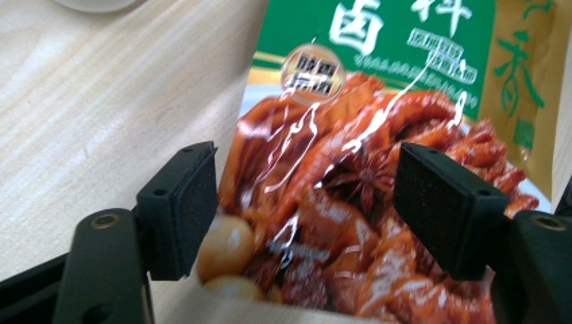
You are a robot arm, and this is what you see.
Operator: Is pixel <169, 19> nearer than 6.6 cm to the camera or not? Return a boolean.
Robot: False
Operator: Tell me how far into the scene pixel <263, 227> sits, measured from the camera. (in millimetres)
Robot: I'd estimate 112 mm.
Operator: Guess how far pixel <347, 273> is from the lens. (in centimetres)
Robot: Roughly 11.4 cm from the viewpoint.
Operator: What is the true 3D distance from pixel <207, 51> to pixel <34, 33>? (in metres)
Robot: It's about 0.067 m.
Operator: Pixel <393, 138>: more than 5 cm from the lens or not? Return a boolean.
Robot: True
